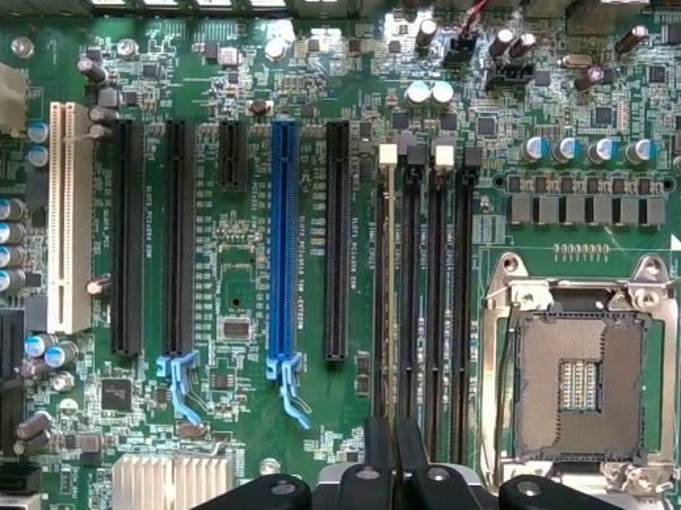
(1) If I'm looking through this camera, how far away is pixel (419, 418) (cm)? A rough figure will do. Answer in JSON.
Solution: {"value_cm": 20}
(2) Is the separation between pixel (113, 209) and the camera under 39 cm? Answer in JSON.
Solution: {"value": true}
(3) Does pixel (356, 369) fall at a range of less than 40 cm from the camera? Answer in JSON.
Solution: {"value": true}
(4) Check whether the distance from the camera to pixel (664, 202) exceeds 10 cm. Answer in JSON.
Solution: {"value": true}
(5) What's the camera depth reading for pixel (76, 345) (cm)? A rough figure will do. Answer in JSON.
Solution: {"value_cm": 21}
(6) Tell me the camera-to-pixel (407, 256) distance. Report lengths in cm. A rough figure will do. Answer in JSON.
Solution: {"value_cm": 20}
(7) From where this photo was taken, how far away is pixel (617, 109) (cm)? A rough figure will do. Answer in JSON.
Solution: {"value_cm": 20}
